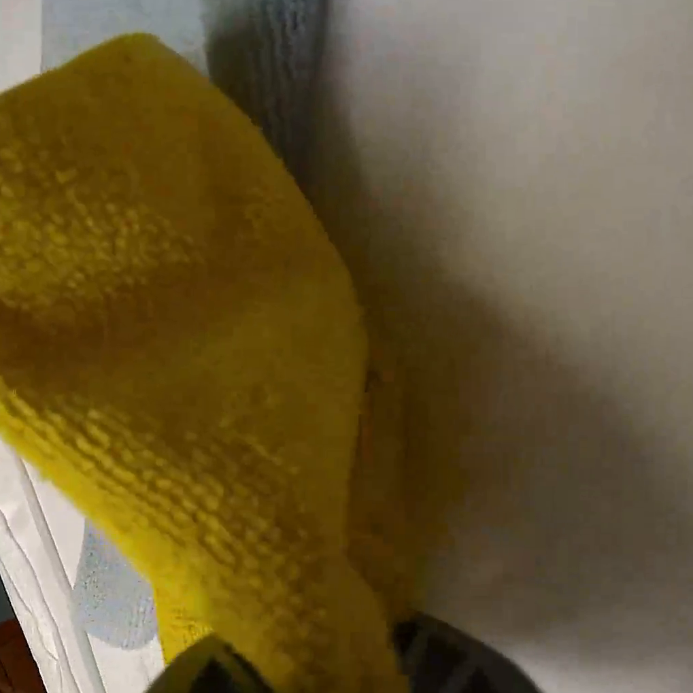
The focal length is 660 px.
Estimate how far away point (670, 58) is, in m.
0.066
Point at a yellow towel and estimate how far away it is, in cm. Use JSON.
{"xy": [129, 288], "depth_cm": 8.7}
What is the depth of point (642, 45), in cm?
6.8
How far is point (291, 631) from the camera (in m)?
0.083
